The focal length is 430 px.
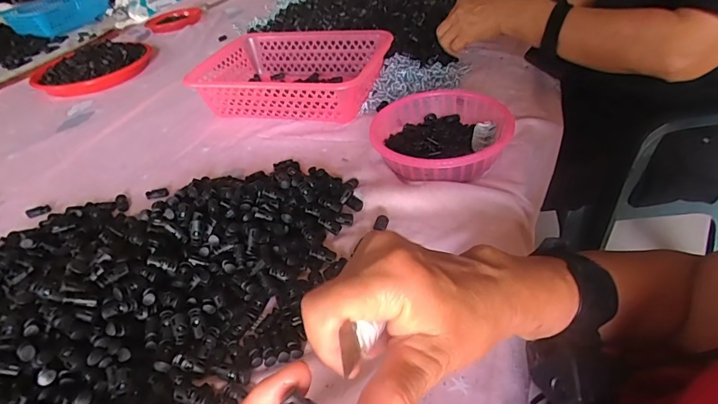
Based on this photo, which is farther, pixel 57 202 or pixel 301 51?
pixel 301 51

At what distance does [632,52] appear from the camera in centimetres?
56.2

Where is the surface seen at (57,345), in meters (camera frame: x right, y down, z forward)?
(-0.240, 0.114, 0.339)

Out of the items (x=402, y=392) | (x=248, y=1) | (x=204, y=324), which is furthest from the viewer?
(x=248, y=1)

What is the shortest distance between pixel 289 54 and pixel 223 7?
0.600m

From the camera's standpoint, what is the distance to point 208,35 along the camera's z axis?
3.388ft

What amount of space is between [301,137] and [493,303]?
44.7cm

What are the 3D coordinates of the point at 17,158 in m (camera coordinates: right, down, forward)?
(-0.543, -0.069, 0.677)

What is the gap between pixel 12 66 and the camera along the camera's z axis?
103.0 cm

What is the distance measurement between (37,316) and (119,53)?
0.740 metres

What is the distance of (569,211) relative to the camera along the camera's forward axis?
0.711m

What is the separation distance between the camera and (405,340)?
0.660 ft

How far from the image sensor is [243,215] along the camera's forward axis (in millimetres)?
460

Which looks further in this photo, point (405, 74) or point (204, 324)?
point (405, 74)

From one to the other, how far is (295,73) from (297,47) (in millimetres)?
47

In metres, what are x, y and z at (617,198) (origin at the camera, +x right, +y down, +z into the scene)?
(0.404, -0.006, 0.665)

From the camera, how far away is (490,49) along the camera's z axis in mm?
752

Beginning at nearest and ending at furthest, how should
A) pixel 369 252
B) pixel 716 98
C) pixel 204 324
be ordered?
1. pixel 369 252
2. pixel 204 324
3. pixel 716 98

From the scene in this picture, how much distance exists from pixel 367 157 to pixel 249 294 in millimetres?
239

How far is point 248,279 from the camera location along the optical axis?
40.8 cm

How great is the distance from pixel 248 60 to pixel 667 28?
2.091ft

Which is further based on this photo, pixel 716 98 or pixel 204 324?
pixel 716 98

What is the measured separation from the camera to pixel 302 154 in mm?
590
